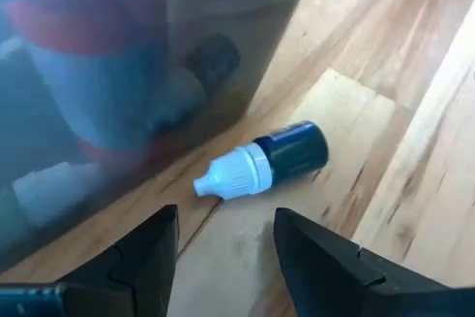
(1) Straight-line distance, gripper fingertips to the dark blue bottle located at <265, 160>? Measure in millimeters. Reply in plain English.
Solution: That's about 25 mm.
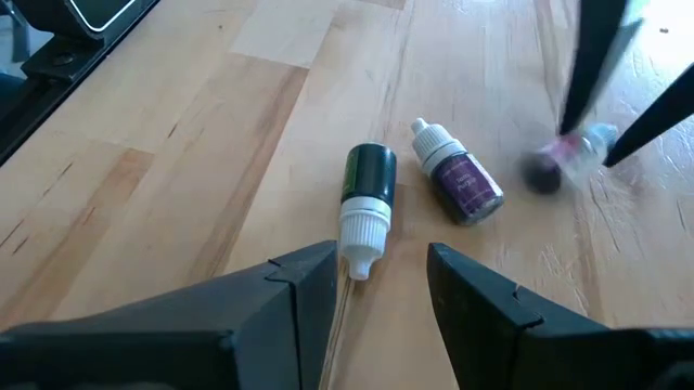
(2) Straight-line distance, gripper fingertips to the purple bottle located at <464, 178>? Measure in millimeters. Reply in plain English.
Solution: That's about 45 mm.
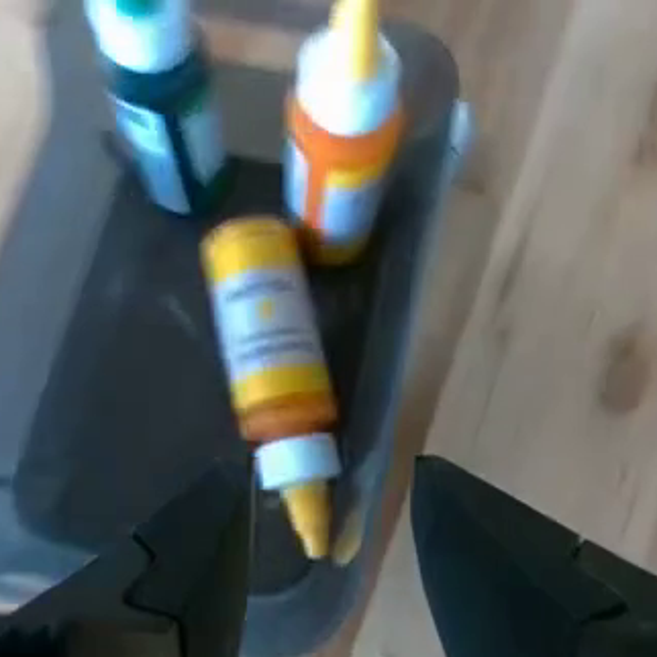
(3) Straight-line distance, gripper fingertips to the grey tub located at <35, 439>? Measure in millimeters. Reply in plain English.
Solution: That's about 184 mm.
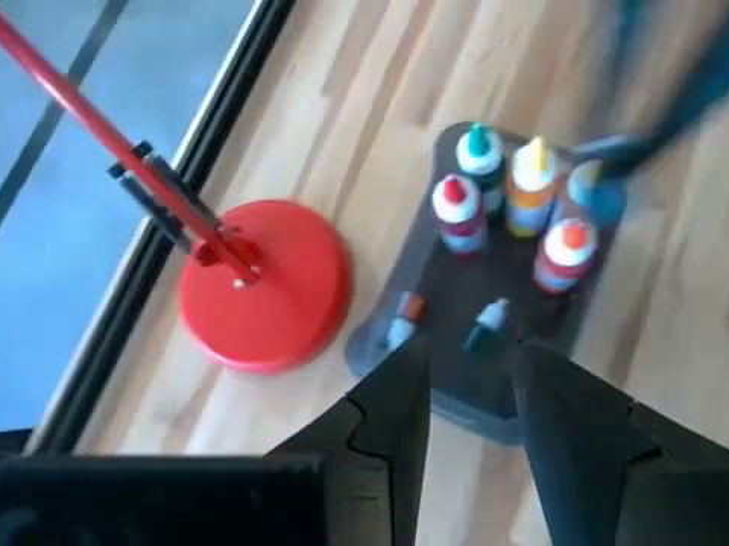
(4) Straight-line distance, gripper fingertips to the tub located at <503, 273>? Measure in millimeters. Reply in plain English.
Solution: That's about 296 mm.
